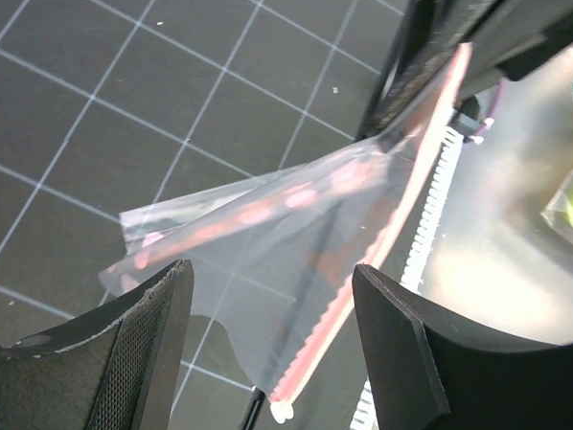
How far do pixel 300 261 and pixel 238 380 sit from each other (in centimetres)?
14.3

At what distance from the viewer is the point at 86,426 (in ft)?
0.22

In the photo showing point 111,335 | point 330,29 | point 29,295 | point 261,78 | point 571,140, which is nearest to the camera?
point 111,335

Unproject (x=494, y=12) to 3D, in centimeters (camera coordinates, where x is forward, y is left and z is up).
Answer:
(12.2, -6.7, 6.5)

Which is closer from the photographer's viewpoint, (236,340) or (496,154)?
(236,340)

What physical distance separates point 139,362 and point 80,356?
0.03 meters

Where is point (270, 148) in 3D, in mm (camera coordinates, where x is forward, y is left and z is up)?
(446, 19, 78)

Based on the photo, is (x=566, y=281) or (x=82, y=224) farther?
(x=566, y=281)

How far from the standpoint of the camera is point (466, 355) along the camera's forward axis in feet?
0.20

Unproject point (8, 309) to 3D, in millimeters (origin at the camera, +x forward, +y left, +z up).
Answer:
(349, 266, -91)

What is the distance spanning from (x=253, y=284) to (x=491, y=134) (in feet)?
1.30

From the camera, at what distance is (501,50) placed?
0.12 meters

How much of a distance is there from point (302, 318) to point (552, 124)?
479mm

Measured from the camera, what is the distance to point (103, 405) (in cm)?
7.0

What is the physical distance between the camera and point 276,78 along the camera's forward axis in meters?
0.46

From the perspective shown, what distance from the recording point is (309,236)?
43.1cm

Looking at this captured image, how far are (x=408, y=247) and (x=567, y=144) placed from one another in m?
0.32

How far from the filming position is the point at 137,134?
40.9cm

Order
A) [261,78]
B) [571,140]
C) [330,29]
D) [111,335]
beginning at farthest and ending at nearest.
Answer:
[571,140] > [330,29] > [261,78] > [111,335]

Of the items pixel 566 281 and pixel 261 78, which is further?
pixel 566 281

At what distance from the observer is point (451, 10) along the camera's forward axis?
12.4 centimetres

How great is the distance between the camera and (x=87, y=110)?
399 mm

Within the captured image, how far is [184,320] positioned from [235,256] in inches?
11.09
